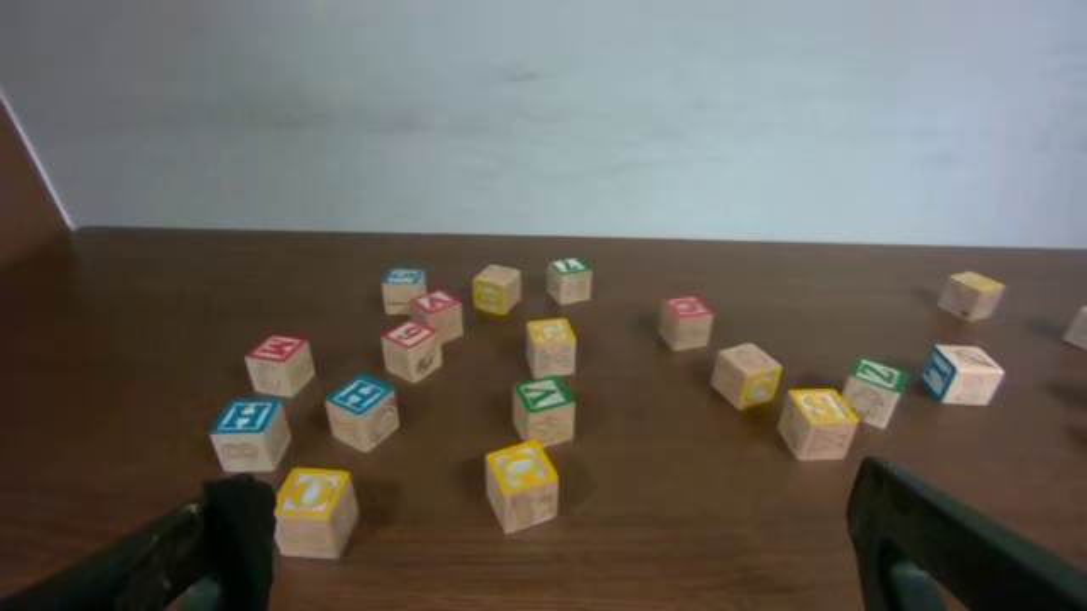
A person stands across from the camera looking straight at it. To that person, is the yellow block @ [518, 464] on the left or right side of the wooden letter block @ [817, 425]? Right.
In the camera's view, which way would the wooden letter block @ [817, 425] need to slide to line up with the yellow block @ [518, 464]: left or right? Left.
